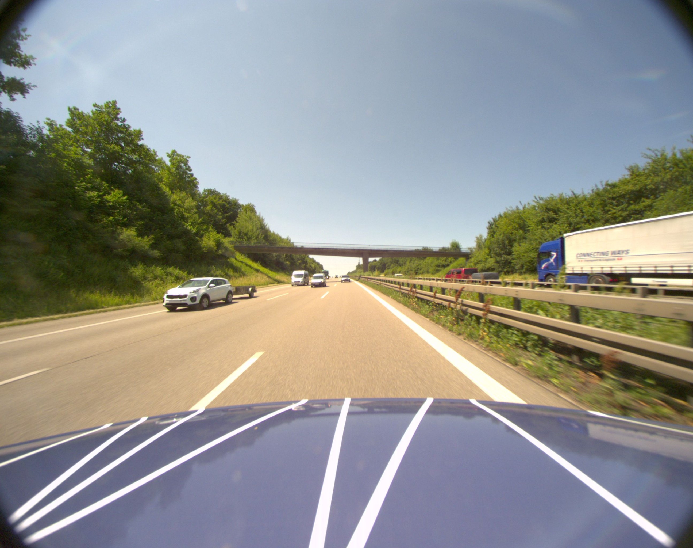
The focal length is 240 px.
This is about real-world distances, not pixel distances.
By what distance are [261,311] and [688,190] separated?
110 ft

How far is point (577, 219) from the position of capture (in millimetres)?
29706

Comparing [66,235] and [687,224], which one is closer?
[687,224]

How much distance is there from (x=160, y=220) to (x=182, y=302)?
79.6ft

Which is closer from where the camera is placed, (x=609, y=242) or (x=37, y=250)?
(x=609, y=242)

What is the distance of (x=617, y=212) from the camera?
24537mm

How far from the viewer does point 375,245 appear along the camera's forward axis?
5587 centimetres

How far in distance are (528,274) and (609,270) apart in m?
23.2

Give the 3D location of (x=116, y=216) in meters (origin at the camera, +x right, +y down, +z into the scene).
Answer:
(-22.79, -5.91, 23.97)

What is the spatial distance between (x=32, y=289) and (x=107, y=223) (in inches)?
401

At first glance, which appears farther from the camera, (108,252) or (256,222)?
(256,222)

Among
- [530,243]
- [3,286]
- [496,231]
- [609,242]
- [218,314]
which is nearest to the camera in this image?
[218,314]

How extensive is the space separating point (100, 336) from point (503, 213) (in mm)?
51518

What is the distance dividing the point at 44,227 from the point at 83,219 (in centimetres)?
329

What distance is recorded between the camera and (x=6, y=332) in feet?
29.2

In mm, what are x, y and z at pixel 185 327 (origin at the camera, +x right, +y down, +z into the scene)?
(-5698, 1778, 8540)

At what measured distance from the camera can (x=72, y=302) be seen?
1443cm

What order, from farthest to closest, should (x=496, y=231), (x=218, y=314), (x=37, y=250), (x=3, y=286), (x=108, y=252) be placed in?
(x=496, y=231), (x=108, y=252), (x=37, y=250), (x=3, y=286), (x=218, y=314)

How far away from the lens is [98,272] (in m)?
17.6

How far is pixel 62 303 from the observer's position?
1403 cm

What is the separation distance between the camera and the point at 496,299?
17.7ft

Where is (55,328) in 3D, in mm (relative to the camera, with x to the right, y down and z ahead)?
(-11020, 1960, 9173)

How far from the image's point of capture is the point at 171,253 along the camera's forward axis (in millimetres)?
29335
